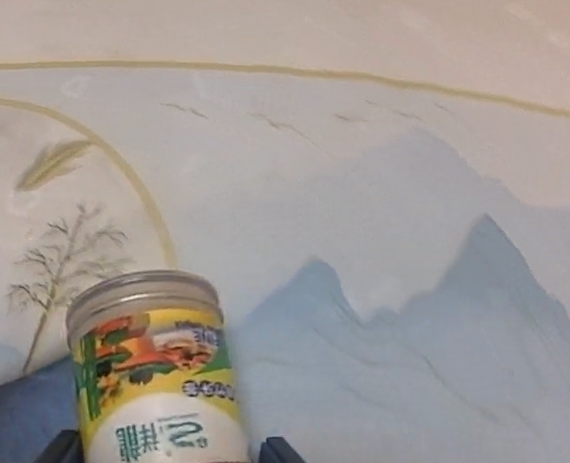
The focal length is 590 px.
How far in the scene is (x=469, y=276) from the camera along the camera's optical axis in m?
0.20

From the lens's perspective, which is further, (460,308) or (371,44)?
(371,44)

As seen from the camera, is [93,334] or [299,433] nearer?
[93,334]

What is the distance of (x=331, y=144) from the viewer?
0.750 feet

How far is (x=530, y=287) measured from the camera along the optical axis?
0.654 feet

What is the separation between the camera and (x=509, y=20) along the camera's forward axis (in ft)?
0.91

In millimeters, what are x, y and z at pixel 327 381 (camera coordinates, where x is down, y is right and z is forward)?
(45, 14, 180)

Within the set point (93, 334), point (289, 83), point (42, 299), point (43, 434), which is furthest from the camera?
point (289, 83)

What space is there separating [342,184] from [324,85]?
0.168 ft

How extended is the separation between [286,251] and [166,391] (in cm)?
8.7

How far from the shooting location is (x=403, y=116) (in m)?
0.24

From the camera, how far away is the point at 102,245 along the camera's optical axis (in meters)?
0.20

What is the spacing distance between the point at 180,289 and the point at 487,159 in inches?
5.54

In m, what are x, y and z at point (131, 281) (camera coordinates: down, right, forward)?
(0.012, -0.038, 0.146)

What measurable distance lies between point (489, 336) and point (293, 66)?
137 mm

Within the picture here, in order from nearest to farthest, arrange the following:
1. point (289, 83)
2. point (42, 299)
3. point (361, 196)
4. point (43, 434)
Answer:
point (43, 434) → point (42, 299) → point (361, 196) → point (289, 83)

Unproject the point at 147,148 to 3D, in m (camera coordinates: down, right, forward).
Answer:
(-0.033, -0.052, 0.227)

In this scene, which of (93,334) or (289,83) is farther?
(289,83)

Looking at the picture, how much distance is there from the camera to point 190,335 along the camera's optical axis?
139 mm

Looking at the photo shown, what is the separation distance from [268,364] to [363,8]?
18.0 centimetres

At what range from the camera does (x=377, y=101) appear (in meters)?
0.24

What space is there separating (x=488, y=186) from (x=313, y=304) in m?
0.09

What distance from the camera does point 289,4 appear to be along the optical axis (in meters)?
0.28
